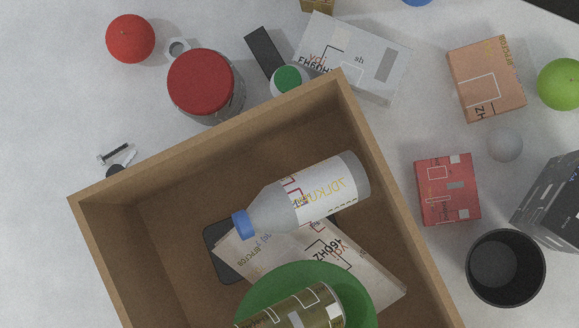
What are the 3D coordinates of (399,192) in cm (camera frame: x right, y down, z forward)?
(10.6, 2.7, 77.7)

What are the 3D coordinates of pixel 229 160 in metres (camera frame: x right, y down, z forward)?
(-0.075, -0.004, 1.011)

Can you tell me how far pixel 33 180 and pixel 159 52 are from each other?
8.97 inches

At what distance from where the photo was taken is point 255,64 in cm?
101.9

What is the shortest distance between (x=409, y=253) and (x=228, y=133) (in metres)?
0.302

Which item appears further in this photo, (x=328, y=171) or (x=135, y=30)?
(x=135, y=30)

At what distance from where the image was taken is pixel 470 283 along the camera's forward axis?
90.1 centimetres

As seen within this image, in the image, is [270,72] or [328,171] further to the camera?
[270,72]

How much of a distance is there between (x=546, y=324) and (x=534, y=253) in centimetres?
11.2

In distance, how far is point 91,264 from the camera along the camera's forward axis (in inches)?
40.14

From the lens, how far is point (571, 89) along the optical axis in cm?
93.1

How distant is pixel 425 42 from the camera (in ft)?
3.295

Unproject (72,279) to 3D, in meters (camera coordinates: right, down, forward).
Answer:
(-0.274, 0.145, 1.020)

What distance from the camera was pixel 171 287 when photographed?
0.999m

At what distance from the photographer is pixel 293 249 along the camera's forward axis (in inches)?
35.77

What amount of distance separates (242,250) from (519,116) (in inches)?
14.75

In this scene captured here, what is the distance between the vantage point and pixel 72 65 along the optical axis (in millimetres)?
1038

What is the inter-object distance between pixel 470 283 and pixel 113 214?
1.328 feet

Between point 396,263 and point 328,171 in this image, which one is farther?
point 396,263

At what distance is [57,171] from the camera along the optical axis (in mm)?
1031

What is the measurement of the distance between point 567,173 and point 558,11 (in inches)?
40.35
